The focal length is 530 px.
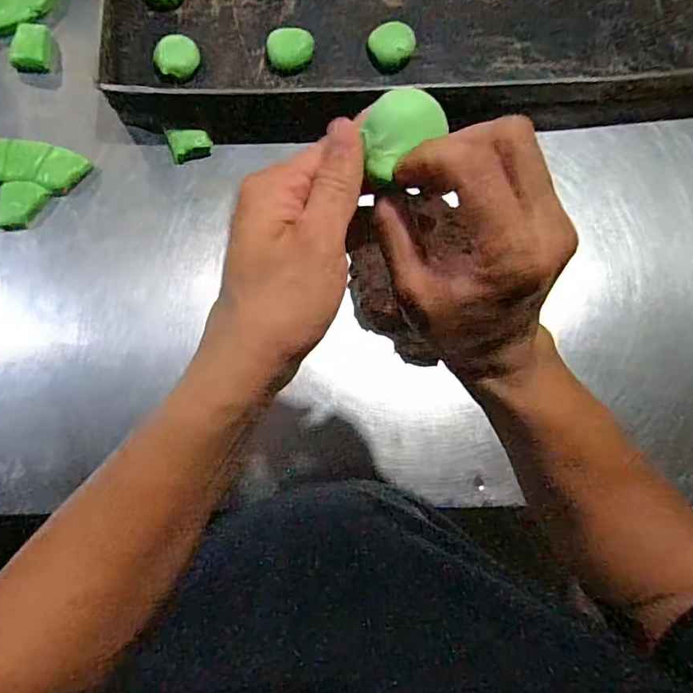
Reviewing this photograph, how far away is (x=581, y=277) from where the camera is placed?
588 millimetres

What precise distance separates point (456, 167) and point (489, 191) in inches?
0.65

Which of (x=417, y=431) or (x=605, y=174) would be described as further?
(x=605, y=174)

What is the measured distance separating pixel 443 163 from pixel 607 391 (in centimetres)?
41.5

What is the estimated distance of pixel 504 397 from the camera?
291 millimetres

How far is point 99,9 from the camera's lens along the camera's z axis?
1.876 feet

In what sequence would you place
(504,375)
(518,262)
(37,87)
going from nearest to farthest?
(518,262)
(504,375)
(37,87)

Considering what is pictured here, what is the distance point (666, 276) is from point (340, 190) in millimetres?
508

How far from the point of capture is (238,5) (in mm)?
648

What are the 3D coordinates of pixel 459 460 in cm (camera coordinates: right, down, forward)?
(11.5, 11.7, 54.9)

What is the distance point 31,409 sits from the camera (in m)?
0.538

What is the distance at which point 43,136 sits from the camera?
23.84 inches

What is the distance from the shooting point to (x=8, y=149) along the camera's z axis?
0.580m

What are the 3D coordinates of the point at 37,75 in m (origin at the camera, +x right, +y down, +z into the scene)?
(-0.369, -0.323, 0.615)

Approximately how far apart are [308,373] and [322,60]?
15.03 inches

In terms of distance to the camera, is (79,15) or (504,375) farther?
(79,15)

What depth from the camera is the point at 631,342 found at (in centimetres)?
57.2

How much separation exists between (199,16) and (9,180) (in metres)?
0.298

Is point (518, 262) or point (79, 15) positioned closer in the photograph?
point (518, 262)

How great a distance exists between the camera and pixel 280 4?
2.136ft

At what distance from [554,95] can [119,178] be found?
514 mm

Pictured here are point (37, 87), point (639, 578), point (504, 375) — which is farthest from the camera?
point (37, 87)

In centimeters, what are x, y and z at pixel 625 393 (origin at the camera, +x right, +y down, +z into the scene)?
(28.3, 4.8, 54.8)
